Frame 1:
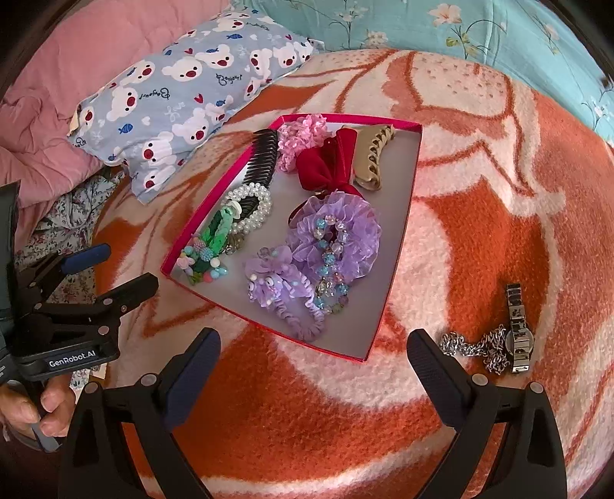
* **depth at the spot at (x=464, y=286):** 17.6 cm.
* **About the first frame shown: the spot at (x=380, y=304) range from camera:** 17.3 cm.
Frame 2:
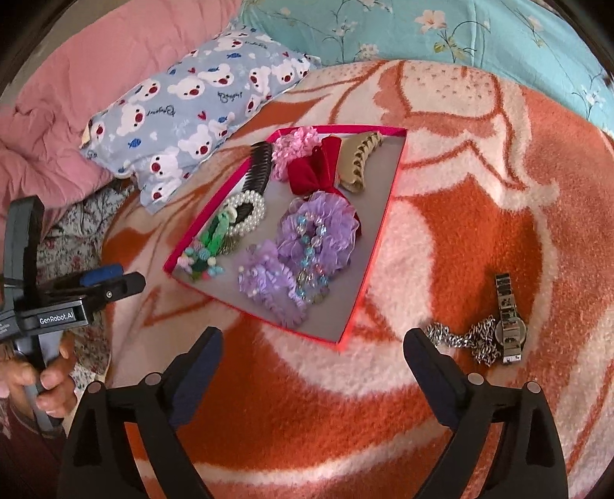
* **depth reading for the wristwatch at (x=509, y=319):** 13.2 cm.
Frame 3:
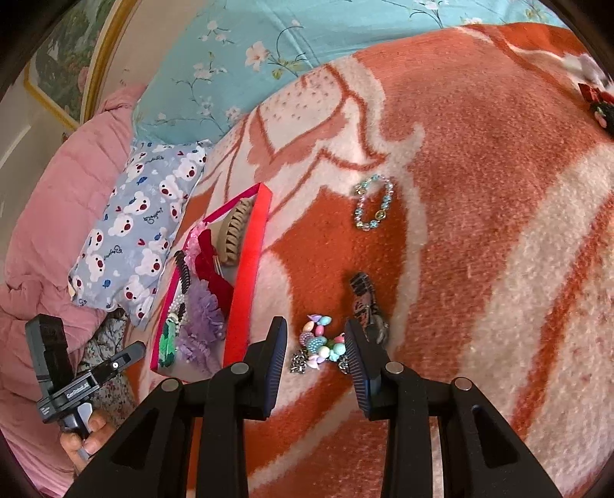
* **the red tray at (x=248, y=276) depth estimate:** 26.4 cm.
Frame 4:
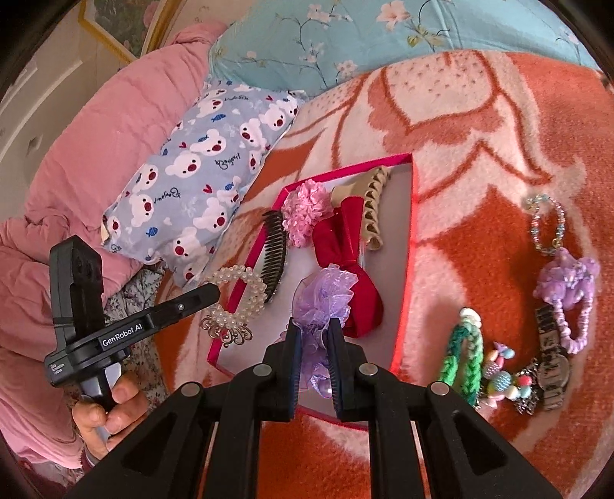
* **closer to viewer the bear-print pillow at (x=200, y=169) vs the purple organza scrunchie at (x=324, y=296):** The purple organza scrunchie.
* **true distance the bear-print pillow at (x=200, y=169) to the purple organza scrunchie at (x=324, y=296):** 42.1 cm.
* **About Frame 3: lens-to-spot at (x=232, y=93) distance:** 43.0 cm.
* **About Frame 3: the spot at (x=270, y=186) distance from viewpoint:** 36.7 cm.
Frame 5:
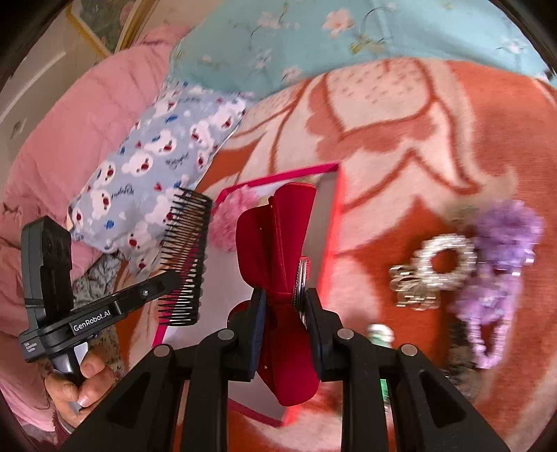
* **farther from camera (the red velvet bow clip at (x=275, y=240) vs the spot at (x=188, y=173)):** The spot at (x=188, y=173).
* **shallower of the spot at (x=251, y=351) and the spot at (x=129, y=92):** The spot at (x=251, y=351).
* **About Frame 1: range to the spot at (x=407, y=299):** 18.0 cm.
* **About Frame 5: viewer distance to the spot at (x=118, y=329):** 35.8 cm.
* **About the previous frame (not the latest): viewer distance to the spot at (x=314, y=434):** 16.6 cm.
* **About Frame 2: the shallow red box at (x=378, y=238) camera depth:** 18.1 cm.
